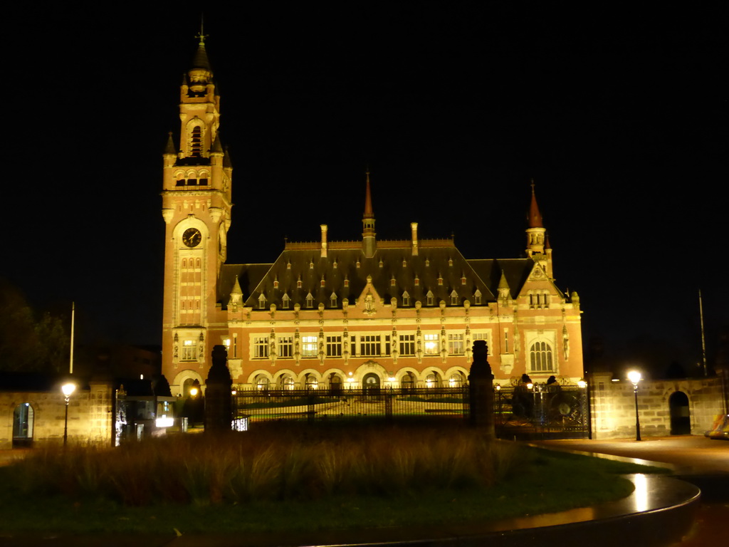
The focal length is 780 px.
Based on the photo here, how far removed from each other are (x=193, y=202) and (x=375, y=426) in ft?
176

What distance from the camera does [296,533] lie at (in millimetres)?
11586

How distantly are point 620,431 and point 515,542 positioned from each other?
2136 centimetres

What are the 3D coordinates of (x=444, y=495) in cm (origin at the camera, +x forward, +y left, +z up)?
(1412, -145, -402)

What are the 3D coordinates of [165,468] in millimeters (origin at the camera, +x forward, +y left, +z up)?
(14523, 3714, -3634)

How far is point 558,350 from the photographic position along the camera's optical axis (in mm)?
70062

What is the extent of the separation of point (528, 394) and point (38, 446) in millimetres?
22461

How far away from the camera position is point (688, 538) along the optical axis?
12.6 meters

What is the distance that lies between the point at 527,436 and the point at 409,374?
3916cm

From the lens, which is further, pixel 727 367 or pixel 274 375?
pixel 274 375

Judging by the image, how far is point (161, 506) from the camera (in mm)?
13594

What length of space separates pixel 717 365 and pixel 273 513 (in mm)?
22865

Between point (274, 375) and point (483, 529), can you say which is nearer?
point (483, 529)

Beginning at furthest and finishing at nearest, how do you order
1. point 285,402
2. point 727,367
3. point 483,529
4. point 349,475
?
1. point 285,402
2. point 727,367
3. point 349,475
4. point 483,529

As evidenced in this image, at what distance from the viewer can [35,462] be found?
51.9ft

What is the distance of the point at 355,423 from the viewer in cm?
2680

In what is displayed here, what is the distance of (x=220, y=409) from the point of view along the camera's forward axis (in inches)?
1025

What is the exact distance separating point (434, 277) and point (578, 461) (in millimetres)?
54024

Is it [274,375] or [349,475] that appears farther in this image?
[274,375]

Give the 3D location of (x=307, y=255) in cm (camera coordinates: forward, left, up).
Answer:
(7594, 552, 177)

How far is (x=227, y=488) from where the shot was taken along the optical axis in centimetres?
1378

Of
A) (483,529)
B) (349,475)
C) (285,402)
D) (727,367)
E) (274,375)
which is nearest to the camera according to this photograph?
(483,529)

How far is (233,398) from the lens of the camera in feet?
98.9
